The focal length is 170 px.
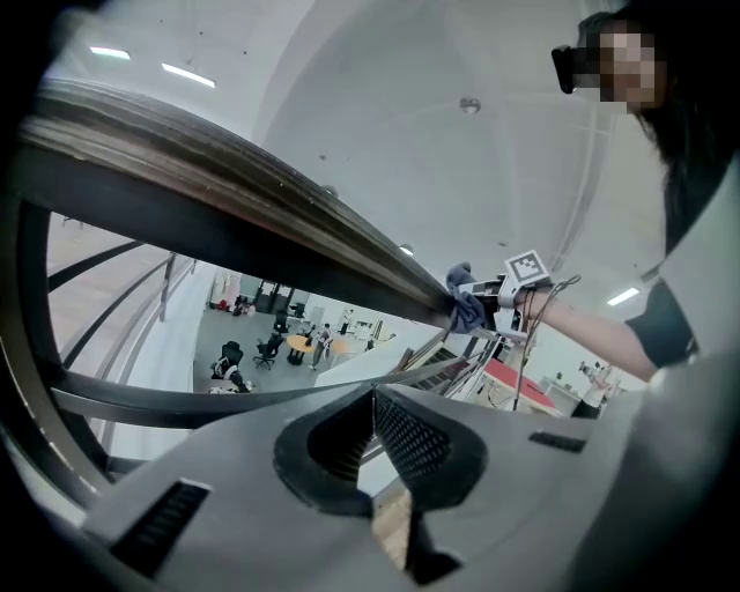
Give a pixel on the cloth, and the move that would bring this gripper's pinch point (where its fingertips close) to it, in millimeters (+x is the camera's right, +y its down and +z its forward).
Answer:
(465, 304), offset (189, -38, 240)

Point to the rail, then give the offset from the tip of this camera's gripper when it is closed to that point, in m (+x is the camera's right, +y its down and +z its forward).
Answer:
[231, 209], offset (-0.104, -0.113, -0.018)

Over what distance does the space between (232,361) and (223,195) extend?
4.715 m

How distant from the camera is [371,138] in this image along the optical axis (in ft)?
8.847

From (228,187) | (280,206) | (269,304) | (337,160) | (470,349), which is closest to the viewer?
(228,187)

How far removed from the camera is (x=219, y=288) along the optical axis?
5816 mm

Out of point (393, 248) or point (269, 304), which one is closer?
point (393, 248)

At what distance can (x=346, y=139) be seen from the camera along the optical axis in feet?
9.379

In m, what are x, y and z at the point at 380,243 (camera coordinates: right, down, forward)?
(0.008, -0.060, 0.189)

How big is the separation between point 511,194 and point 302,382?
23.545 ft

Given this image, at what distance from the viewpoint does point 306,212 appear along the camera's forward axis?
4.94 inches

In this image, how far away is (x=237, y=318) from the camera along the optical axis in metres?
6.179

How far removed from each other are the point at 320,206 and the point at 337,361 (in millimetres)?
7025

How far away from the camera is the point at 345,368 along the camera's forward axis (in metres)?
2.838

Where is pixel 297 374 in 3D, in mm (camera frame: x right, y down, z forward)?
(-2484, 2517, 5177)

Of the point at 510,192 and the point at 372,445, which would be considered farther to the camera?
the point at 510,192

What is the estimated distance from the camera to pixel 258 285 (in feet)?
23.673

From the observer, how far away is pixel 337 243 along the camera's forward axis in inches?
6.07

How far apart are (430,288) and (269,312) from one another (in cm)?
908.3
